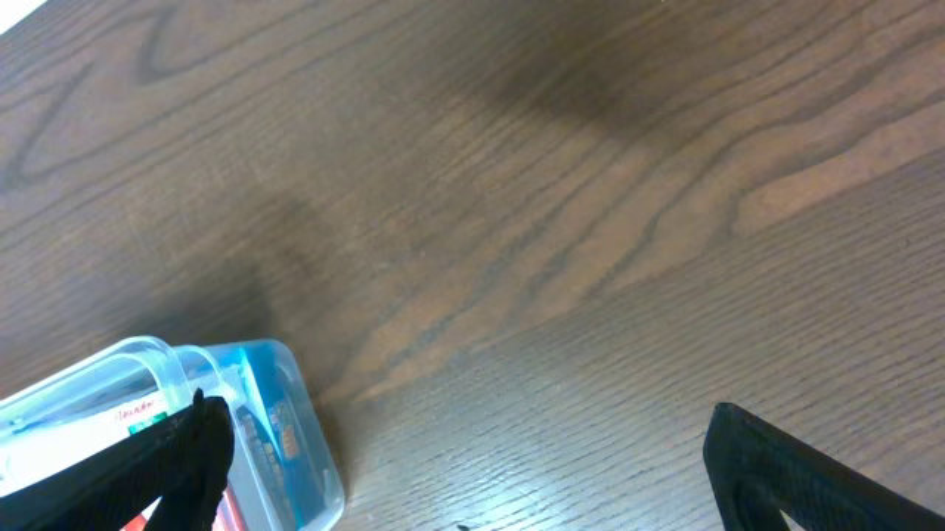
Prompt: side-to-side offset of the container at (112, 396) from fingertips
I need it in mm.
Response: Best guess: 166 millimetres left.

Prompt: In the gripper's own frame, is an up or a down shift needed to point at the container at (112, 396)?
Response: Go down.

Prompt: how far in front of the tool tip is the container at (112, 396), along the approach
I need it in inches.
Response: About 4.0 inches.

